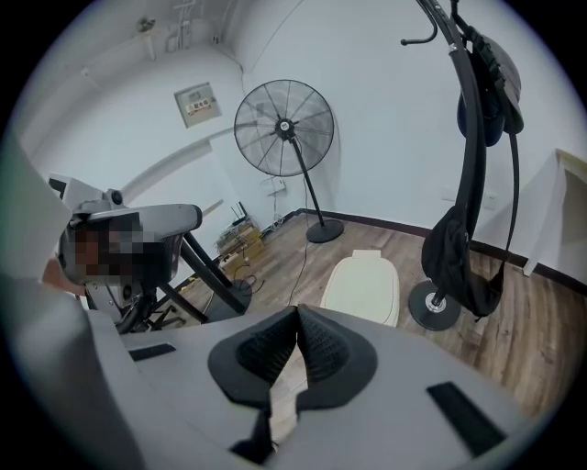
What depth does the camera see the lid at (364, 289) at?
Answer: The camera is 15.0 inches from the lid at (364, 289).
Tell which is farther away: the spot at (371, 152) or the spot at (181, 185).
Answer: Probably the spot at (181, 185).
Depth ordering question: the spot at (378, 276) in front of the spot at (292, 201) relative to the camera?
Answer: yes
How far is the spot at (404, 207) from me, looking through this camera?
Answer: Estimated at 35.9 inches.
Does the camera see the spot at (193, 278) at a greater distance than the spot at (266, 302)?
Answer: yes
